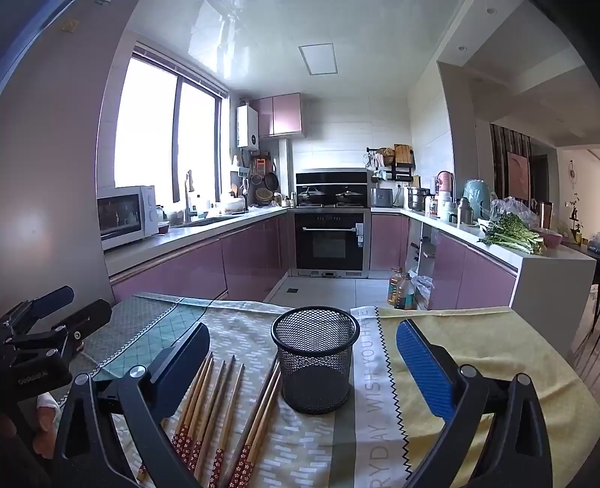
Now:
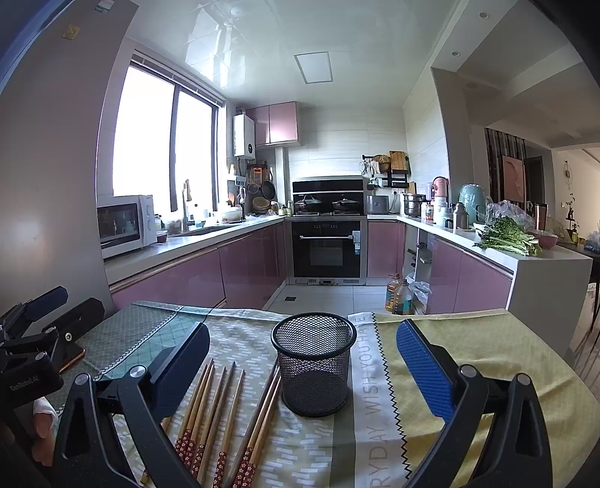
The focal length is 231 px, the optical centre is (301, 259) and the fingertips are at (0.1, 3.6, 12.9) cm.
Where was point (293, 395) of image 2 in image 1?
[293, 391]
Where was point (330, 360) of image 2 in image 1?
[332, 357]
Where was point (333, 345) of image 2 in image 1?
[334, 340]
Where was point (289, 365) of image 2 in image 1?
[289, 360]
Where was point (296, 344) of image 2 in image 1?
[296, 339]
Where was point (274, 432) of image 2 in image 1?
[273, 429]
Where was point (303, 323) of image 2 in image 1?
[305, 317]
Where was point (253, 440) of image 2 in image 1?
[251, 437]
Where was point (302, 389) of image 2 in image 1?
[302, 385]
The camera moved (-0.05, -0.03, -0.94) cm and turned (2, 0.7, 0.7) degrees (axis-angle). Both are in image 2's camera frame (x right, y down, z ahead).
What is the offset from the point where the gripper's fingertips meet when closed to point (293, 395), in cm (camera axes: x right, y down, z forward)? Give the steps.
Same point in image 1: (293, 391)
Lens distortion: too large to triangulate
Estimated depth ≈ 21.9 cm
Right of the camera ≈ -0.8 cm
Down from the camera ≈ 14.7 cm
From the fingertips = (right, down, depth) - fingertips = (-0.8, 14.7, 21.9) - (0.1, 3.6, 12.9) = (-0.9, 11.1, 9.0) cm
Would the fingertips close on that exact spot? no
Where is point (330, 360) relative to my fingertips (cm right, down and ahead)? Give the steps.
Same point in image 1: (332, 357)
Lens distortion: small
Without the rotation = (332, 357) rotated by (-2, -0.7, -0.7) degrees = (331, 366)
Disparity in y = 366 - 360 = 6 px, too small to triangulate
Estimated depth ≈ 20.0 cm
Right of the camera ≈ 2.8 cm
Down from the camera ≈ 9.4 cm
From the fingertips = (right, down, depth) - fingertips = (2.8, 9.4, 20.0) - (0.1, 3.6, 12.9) = (2.7, 5.8, 7.1) cm
Would the fingertips close on that exact spot? no
